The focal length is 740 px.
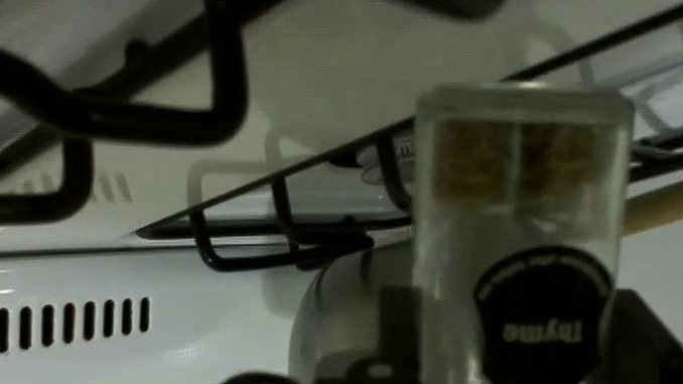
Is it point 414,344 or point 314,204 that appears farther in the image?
point 314,204

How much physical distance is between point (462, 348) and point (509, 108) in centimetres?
4.8

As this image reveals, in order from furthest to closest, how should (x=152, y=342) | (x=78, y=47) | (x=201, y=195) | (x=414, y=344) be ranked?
(x=152, y=342), (x=201, y=195), (x=78, y=47), (x=414, y=344)

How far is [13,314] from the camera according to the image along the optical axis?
1.150 ft

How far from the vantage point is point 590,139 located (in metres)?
0.137

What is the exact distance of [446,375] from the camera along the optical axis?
0.481 ft

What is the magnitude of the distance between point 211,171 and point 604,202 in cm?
16.5

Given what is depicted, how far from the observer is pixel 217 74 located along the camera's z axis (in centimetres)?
14.0

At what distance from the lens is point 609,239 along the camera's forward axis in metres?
0.141

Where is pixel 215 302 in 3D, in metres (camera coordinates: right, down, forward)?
(-0.075, 0.067, 0.441)

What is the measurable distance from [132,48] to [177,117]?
0.055 meters

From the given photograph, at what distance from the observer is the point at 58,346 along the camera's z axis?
0.368 m

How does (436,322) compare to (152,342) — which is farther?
(152,342)

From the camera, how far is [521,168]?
0.139 meters

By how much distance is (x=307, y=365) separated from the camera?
334 mm

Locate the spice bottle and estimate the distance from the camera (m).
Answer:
(509, 265), 0.140 m

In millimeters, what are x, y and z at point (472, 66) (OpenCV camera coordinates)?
(36, -34, 203)

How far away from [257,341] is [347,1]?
350mm
